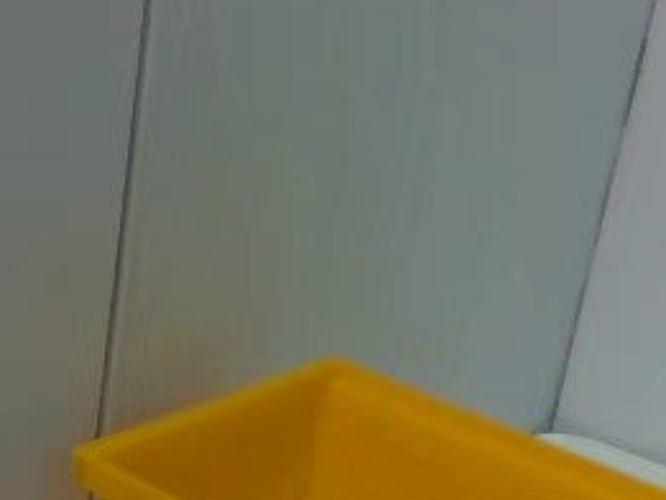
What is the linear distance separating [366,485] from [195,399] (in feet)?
0.23

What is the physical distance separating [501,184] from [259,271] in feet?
0.61

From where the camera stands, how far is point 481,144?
67.9 centimetres

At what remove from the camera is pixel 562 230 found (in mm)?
791

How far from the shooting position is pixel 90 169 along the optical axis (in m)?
0.46

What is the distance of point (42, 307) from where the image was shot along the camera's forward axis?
45.6 centimetres

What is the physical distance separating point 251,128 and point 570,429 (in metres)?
0.39

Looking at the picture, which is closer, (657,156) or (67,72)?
(67,72)

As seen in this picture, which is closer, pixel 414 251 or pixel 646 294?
pixel 414 251

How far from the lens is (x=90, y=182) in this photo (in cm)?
46.0

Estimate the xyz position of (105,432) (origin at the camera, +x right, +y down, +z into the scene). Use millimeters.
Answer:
(-74, 60, 501)

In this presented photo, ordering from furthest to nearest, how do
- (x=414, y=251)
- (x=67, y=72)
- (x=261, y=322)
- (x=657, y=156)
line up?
(x=657, y=156) > (x=414, y=251) > (x=261, y=322) > (x=67, y=72)

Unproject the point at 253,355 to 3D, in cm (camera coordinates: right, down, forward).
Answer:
(-2.8, 3.9, 56.8)

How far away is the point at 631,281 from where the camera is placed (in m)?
0.83

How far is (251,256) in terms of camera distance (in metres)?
0.55

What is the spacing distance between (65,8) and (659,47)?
0.44m

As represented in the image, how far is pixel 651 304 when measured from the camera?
825 mm

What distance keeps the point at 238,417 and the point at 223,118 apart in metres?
0.10

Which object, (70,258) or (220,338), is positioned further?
(220,338)

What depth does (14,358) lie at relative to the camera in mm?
452

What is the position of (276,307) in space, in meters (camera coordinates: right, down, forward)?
(-0.020, 0.021, 0.573)

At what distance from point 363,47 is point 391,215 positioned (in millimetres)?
83

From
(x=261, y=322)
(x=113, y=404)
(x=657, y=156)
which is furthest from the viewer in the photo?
(x=657, y=156)
